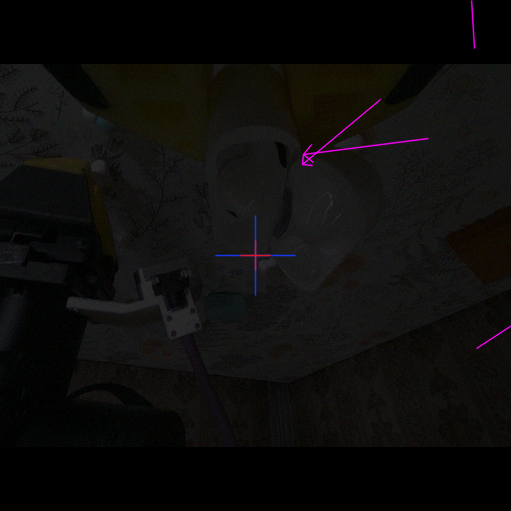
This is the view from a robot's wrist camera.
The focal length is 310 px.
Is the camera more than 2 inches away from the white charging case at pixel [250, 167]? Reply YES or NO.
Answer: YES
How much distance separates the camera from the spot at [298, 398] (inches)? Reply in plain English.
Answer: About 31.2 inches from the camera.
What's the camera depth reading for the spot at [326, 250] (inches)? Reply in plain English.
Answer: It's 3.2 inches away.
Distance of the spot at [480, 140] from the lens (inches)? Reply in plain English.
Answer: Roughly 9.6 inches.
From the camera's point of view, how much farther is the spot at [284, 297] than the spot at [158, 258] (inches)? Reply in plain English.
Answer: The spot at [284, 297] is 3.5 inches farther back.
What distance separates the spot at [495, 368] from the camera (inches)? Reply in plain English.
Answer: Looks like 18.0 inches.
